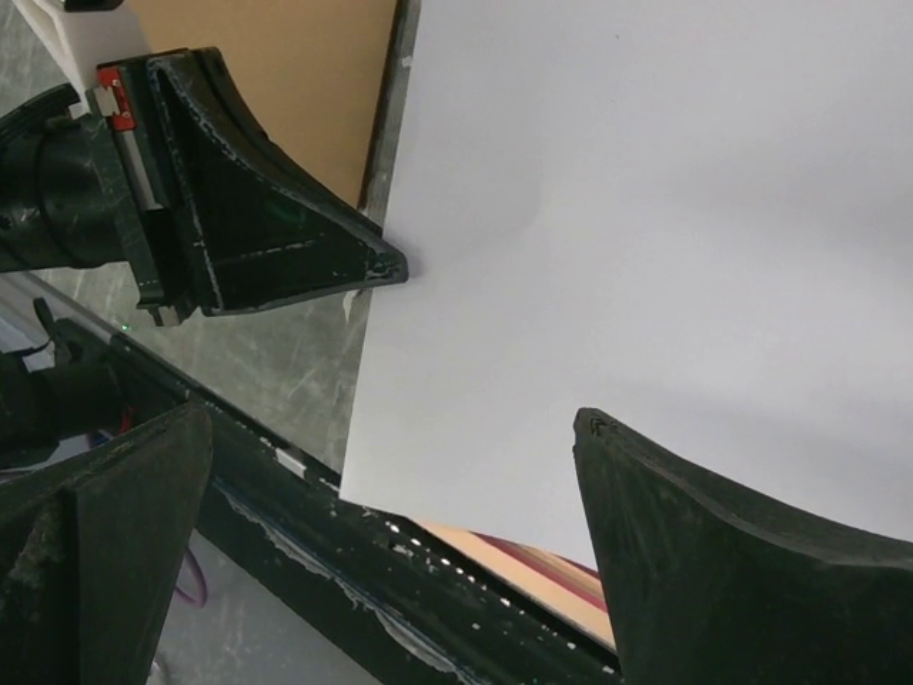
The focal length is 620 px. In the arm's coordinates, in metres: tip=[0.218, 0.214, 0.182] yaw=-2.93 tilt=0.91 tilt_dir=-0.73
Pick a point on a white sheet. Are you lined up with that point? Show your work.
White sheet: pixel (698, 220)
Going straight down, the gripper lands at: (627, 327)
Gap right in the picture ≈ 0.027 m
Gap up in the picture ≈ 0.048 m
Picture right, in the arm's axes = (cos(yaw), sin(yaw)) = (cos(-2.93), sin(-2.93)) = (-0.978, -0.210)
Picture up, in the arm's axes = (-sin(yaw), cos(yaw)) = (0.210, -0.978)
Move = gap right · picture right + gap up · picture up = 0.027 · (-0.978, -0.210) + 0.048 · (0.210, -0.978) = (-0.016, -0.053) m
Goal = tip + move = (0.218, 0.214) + (-0.016, -0.053) = (0.202, 0.161) m
Distance to move = √((-0.016)² + (-0.053)²) = 0.055 m
Lined up (within 0.02 m)? 0.055 ≥ 0.02, so no
